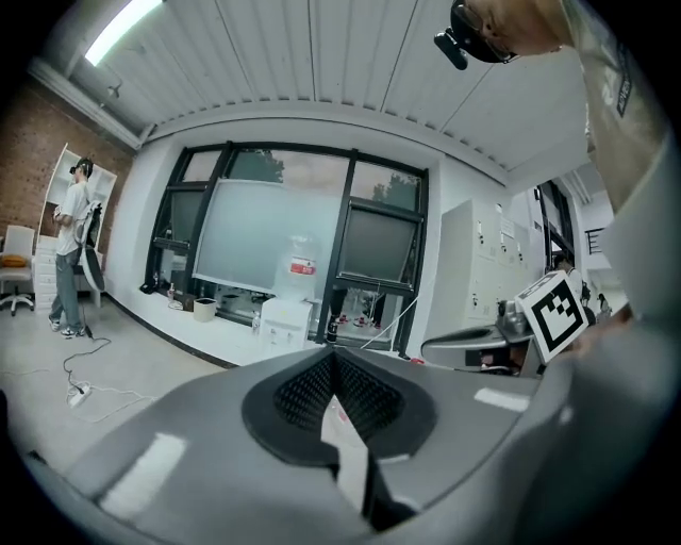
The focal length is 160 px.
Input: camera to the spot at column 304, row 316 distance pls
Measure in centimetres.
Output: 95.4 cm.
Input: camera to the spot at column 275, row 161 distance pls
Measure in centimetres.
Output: 166.3 cm.
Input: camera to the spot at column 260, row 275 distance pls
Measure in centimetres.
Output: 163.2 cm.
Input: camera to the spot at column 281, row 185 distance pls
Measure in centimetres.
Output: 165.0 cm.
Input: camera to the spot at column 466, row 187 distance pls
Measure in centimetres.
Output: 141.0 cm.
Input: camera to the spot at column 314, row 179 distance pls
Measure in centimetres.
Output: 167.9 cm.
